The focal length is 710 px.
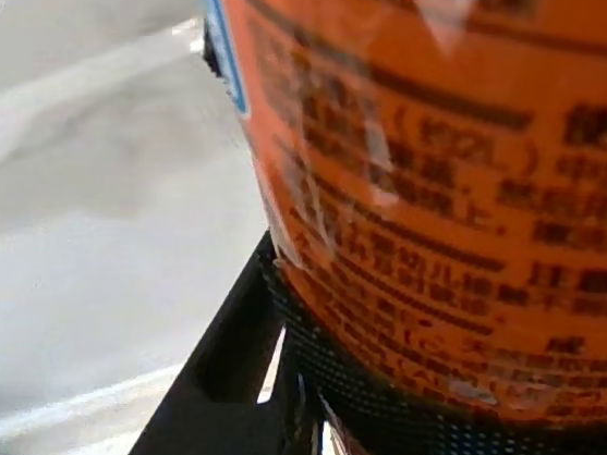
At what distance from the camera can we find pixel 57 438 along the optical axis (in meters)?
0.61

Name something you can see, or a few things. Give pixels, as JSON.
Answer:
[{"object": "orange bottle", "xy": [569, 155]}]

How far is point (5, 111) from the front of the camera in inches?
15.94

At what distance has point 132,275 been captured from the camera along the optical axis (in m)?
0.50

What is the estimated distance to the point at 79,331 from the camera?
0.53 m

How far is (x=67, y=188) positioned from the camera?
441 mm

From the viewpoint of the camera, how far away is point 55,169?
0.43m

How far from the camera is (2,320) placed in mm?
519

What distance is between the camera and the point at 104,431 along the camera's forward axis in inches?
23.85

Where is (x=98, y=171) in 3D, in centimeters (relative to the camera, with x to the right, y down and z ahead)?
(-11.5, -3.2, 43.1)
